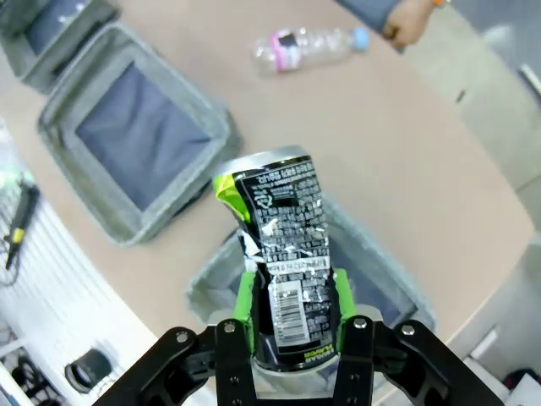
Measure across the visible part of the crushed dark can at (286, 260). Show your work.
True size ≈ 3.8 cm
Edges: (246, 270), (328, 250)
Apparent size = √((328 - 246)² + (270 - 250)²) = 84 px
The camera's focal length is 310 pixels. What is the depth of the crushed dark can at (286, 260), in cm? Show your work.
Depth = focal length × true size / apparent size = 310 × 3.8 / 84 = 14.0 cm
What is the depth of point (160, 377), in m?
0.086
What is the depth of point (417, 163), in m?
0.430
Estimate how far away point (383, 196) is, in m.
0.432
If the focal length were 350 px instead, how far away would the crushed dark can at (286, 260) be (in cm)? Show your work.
Depth = focal length × true size / apparent size = 350 × 3.8 / 84 = 15.8 cm
